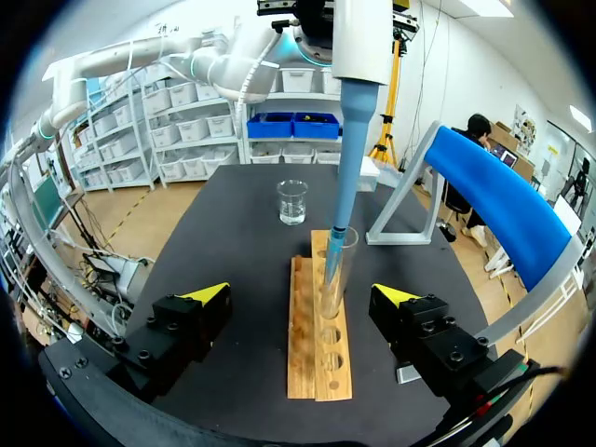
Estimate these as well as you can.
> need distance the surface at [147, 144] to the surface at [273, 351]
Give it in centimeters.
About 281.8 cm, straight-line.
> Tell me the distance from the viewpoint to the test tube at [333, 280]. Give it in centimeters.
The camera is 15.0 cm from the test tube at [333, 280].
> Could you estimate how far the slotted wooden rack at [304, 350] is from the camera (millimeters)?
About 220 mm from the camera.
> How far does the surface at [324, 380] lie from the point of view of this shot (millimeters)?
I'd say 140 mm.
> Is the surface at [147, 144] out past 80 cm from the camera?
yes
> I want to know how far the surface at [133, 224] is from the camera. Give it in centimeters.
Roughly 151.1 cm from the viewpoint.
